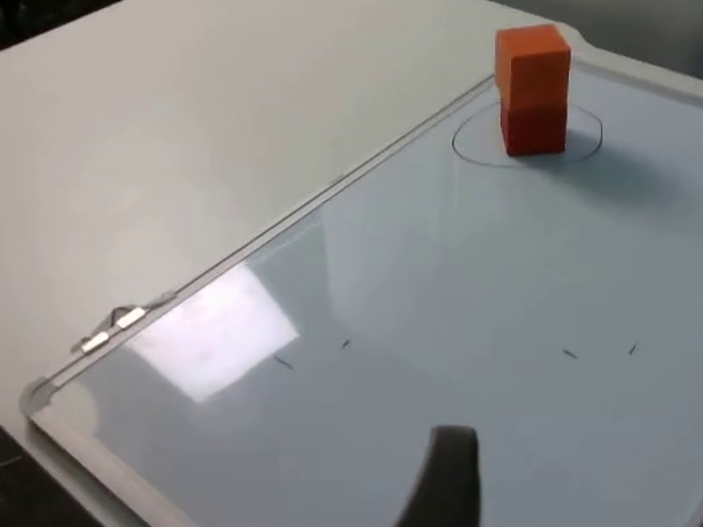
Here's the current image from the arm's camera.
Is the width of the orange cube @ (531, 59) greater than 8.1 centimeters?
No
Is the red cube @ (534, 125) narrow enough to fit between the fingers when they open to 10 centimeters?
Yes
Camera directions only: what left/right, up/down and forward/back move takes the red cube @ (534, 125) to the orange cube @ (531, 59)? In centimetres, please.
0.8 centimeters to the left, 4.4 centimeters up, 4.3 centimeters back
